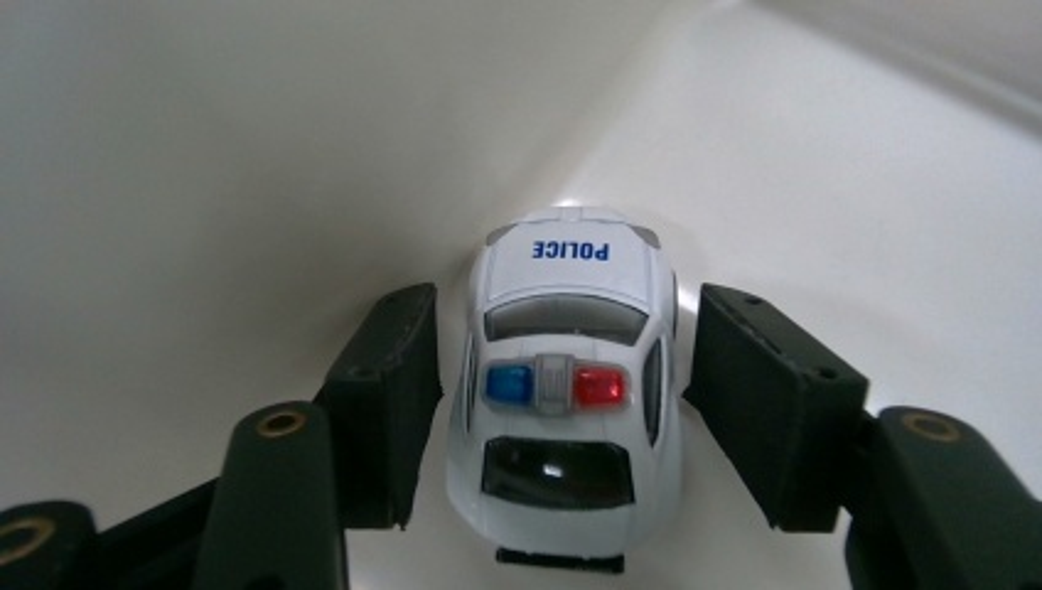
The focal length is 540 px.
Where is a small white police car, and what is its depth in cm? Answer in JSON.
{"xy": [566, 419], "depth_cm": 8.4}
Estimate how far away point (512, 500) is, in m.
0.08
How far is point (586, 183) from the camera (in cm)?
12.6
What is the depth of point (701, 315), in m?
0.09
